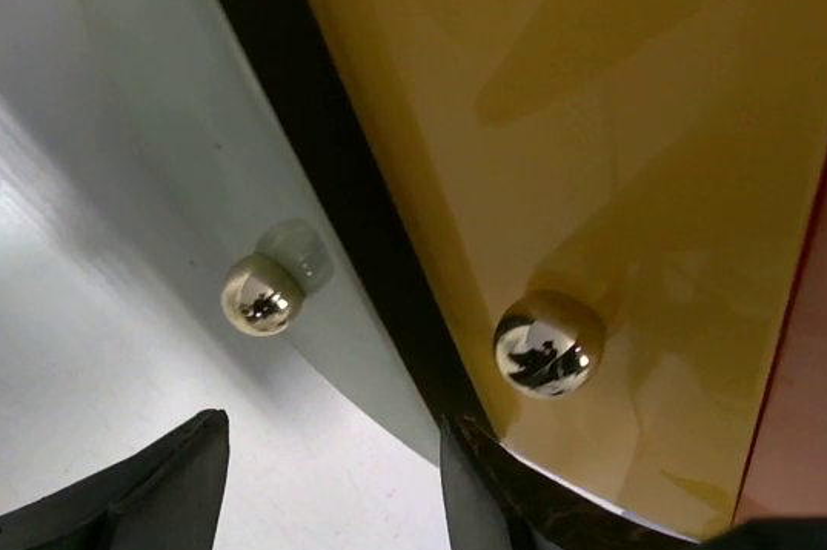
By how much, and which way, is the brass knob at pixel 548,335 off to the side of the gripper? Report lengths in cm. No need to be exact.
right by 4 cm
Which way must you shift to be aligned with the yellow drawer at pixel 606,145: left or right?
right
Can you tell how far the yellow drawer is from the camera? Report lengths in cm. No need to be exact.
9 cm
